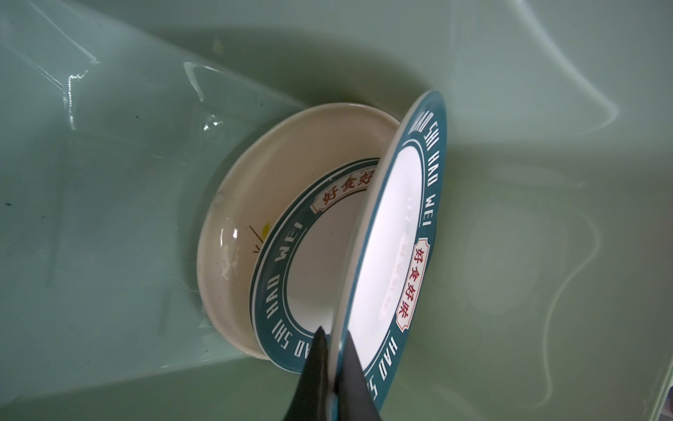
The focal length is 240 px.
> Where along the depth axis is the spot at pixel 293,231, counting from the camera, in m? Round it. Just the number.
0.16
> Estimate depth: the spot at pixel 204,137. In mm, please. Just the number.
152
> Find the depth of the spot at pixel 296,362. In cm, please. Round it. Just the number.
19
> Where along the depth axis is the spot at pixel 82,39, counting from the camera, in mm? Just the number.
116
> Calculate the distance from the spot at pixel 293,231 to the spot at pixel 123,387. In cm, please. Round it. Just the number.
15
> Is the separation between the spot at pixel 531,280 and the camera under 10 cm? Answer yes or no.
No
